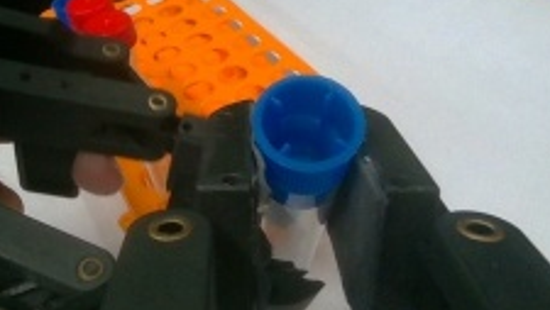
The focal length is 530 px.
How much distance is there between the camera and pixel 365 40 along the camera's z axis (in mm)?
393

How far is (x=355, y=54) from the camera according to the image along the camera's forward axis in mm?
383

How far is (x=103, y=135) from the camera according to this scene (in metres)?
0.147

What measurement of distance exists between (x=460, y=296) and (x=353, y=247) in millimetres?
25

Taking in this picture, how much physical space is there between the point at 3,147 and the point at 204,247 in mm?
335

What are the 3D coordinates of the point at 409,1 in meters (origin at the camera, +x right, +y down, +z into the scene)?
(0.106, -0.123, 0.421)

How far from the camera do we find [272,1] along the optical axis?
443mm

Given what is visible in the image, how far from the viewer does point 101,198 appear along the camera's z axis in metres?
0.312

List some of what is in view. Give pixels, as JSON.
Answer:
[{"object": "blue cap", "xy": [306, 130]}]

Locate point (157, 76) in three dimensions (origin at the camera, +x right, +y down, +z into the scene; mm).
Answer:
(-70, -47, 311)

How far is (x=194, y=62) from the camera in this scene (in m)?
0.316

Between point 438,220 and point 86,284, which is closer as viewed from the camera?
point 438,220

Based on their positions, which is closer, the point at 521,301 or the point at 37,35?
the point at 521,301

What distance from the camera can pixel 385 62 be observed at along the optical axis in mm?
374

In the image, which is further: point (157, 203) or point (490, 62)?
point (490, 62)

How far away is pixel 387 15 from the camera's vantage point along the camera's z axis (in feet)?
1.348

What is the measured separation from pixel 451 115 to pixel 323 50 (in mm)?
107

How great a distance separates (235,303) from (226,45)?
0.258 metres
